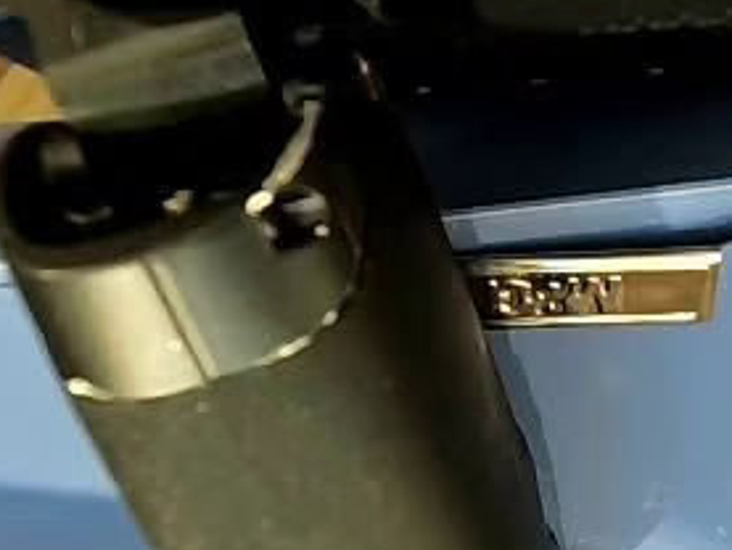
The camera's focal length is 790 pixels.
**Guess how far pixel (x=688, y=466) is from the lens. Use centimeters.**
9.1 centimeters.

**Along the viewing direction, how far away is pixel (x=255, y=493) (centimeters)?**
6.7 centimeters.

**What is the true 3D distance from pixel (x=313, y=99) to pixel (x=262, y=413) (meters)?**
0.024 meters.

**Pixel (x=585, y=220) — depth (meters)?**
0.071 meters.

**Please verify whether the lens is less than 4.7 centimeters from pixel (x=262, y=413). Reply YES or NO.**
NO.

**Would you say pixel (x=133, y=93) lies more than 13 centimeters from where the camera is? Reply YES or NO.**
NO.

